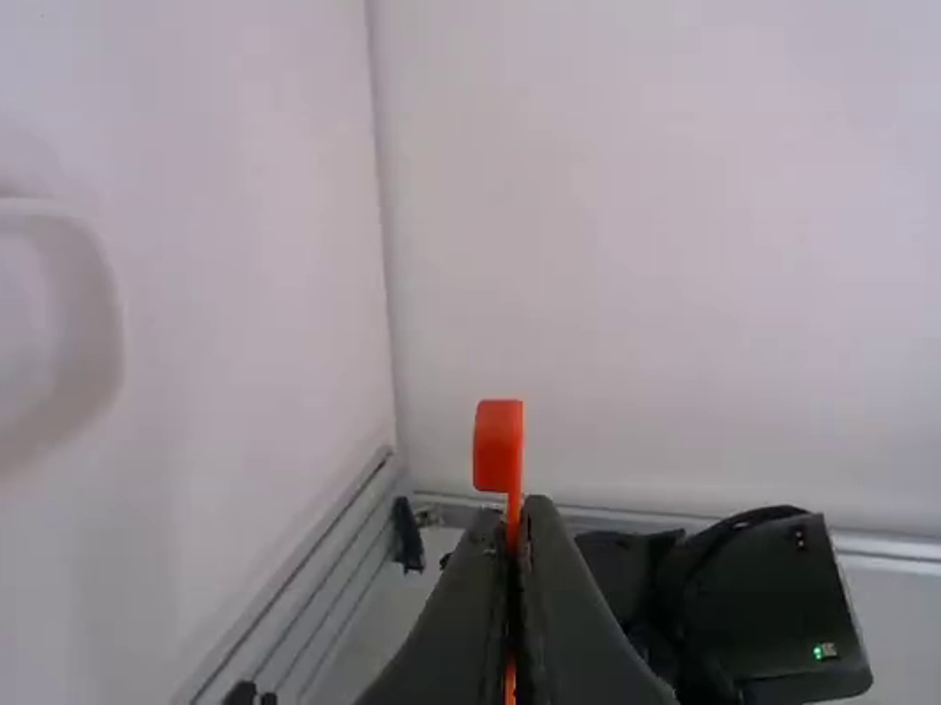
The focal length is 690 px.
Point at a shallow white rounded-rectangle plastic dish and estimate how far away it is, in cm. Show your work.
Location: (27, 333)
Opposite edges: (26, 198), (26, 462)
Size in pixels = 462 - 198 = 264 px
True size: about 15.7 cm
Depth = focal length * true size / size in pixels = 690 * 15.7 / 264 = 41.0 cm
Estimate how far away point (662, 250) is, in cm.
86.6
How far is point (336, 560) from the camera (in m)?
0.752
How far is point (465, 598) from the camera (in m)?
0.067
